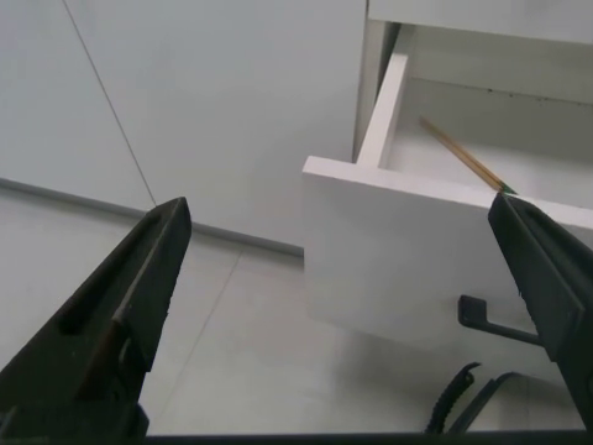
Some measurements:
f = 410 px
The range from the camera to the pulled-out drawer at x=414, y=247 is 295 mm.
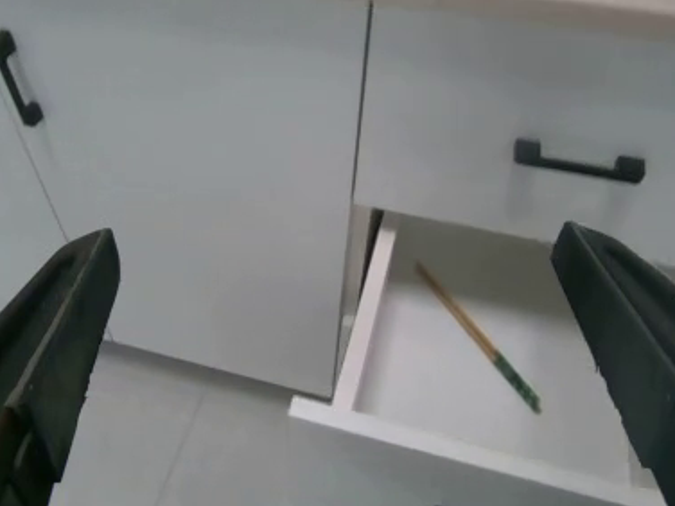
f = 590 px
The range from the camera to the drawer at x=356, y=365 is 526 mm.
